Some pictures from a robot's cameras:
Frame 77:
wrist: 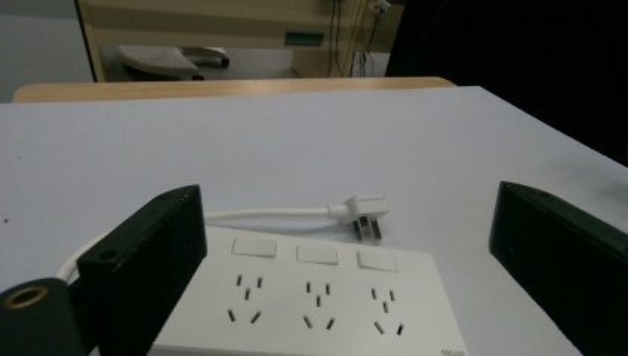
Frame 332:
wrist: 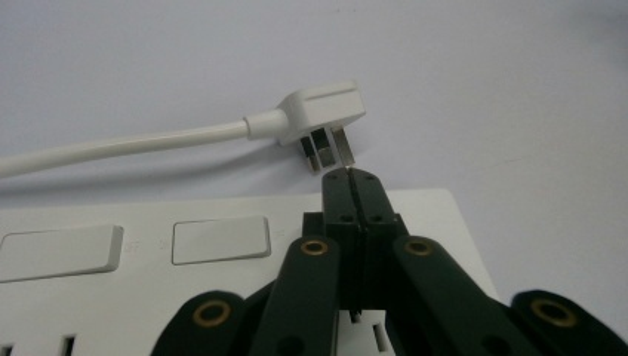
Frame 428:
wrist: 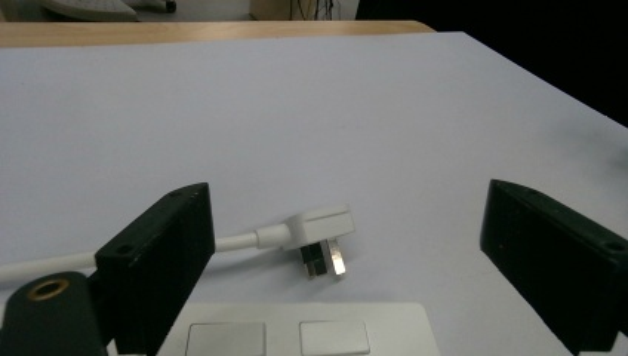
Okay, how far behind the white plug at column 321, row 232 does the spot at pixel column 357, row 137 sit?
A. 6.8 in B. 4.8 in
B

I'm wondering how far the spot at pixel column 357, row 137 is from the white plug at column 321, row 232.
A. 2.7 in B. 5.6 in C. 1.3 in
B

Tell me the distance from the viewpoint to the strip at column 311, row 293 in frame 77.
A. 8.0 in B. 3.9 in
A

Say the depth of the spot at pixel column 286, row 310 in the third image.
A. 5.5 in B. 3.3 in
A

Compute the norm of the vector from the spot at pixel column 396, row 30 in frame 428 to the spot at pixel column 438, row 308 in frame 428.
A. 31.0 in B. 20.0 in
B

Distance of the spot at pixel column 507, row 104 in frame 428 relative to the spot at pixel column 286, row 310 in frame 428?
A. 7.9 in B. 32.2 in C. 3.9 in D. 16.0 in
D

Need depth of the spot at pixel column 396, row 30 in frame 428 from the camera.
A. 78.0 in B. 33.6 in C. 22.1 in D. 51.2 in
C

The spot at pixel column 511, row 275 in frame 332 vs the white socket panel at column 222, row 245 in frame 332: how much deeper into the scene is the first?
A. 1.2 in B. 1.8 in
B

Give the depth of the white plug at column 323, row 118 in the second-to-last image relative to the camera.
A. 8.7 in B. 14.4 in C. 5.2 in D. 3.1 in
C

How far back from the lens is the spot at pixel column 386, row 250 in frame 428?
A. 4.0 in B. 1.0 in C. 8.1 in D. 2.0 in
C

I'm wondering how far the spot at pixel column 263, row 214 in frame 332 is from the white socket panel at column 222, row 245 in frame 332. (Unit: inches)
0.7 in

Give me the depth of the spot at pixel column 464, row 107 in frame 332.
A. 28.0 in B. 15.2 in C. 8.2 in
C

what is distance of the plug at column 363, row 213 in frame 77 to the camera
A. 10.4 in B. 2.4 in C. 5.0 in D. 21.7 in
A

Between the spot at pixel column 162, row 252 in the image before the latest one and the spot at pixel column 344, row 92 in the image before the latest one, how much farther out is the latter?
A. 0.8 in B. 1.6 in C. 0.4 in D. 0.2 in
B

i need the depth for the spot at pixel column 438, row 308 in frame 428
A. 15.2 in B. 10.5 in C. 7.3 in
C

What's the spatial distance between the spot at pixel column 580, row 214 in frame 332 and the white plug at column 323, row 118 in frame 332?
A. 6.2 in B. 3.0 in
A

